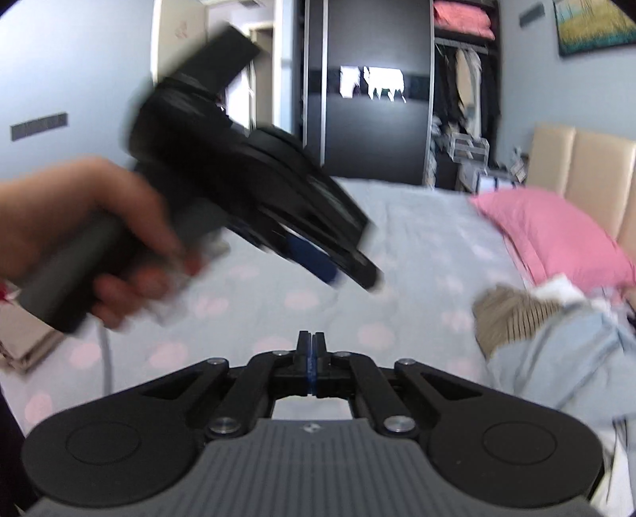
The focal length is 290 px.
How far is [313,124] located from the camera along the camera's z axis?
2396mm

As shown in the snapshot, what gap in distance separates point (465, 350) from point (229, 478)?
21.32 inches

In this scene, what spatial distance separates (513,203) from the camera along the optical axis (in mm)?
941

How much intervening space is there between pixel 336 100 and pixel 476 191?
138.5 centimetres

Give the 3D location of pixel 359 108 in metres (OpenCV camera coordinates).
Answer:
(0.393, -1.325, 2.221)

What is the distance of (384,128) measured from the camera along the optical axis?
2.25m

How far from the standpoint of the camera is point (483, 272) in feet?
2.43

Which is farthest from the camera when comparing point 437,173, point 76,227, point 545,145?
point 437,173

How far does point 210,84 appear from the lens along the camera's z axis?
0.14 metres

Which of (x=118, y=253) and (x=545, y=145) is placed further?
(x=545, y=145)

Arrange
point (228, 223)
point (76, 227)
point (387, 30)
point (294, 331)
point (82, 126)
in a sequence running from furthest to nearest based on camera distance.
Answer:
point (387, 30), point (82, 126), point (294, 331), point (228, 223), point (76, 227)

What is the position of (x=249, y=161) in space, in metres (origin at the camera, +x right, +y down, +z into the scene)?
(-0.029, -0.048, 0.128)

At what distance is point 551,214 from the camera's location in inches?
30.30

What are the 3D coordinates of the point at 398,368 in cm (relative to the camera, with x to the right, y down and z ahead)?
(2.7, 3.1, 8.6)

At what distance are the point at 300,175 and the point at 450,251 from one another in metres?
0.84

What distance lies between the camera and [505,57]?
1618 millimetres

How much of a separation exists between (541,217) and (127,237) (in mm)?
1099

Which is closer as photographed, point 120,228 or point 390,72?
point 120,228

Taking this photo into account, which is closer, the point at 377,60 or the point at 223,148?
the point at 223,148

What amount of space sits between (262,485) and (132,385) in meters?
0.47

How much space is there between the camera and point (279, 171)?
0.420 ft

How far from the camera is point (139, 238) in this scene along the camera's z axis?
13.5cm

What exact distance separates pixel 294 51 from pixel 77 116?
1778 mm
